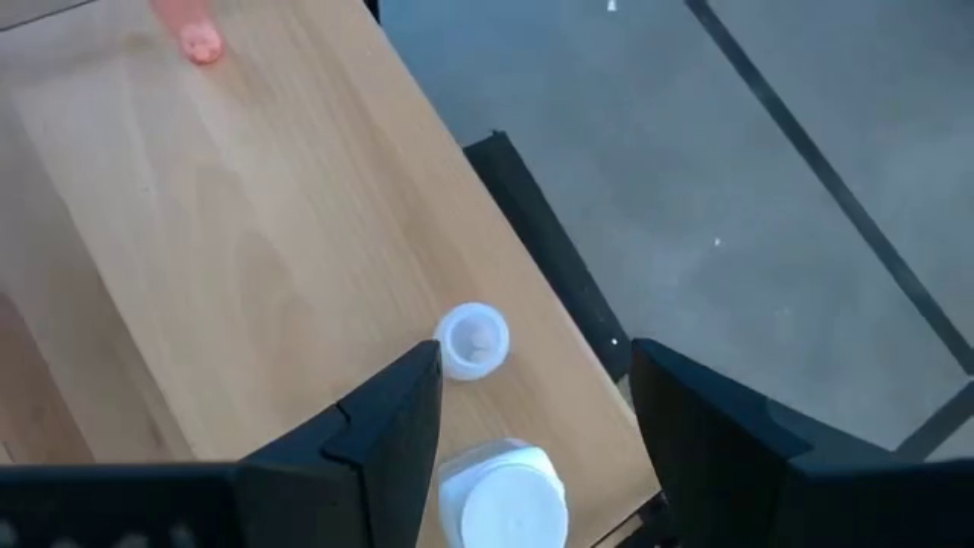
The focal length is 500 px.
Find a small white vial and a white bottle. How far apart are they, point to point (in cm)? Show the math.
Small white vial: pixel (474, 338), depth ≈ 20.9 cm
White bottle: pixel (502, 500), depth ≈ 17.6 cm
Offset in the image plane ≈ 5.5 cm
Depth offset = 20.9 − 17.6 = 3.3 cm
Total distance = √(offset in the image plane² + depth offset²) = √(5.5² + 3.3²) = 6.4 cm
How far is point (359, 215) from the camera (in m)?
0.273
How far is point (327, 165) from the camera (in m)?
0.276
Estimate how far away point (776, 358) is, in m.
1.405
